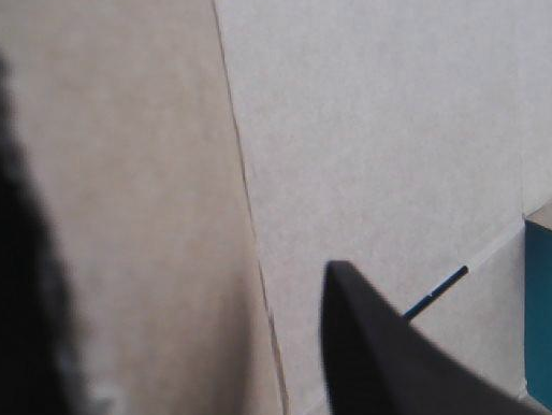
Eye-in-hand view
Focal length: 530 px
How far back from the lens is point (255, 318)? Around 168 millimetres.
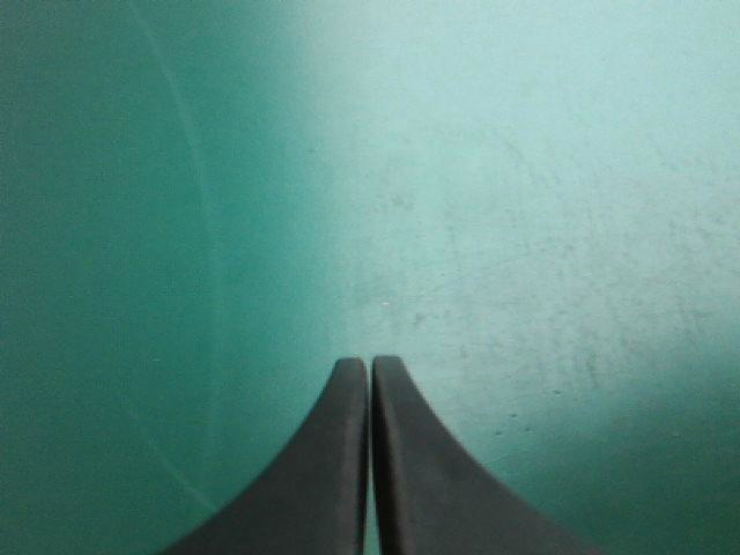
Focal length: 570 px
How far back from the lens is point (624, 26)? Around 437 millimetres.
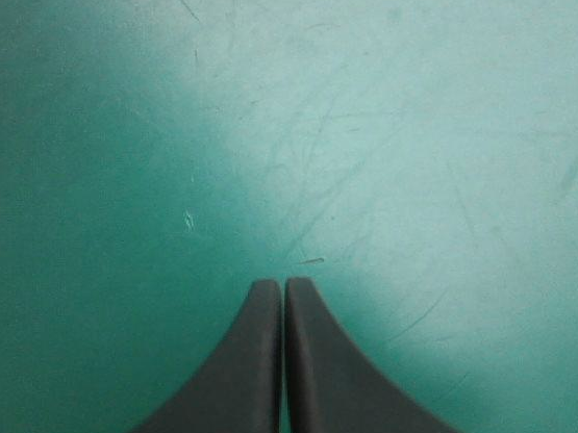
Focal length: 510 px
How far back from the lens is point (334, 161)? Around 196 millimetres.
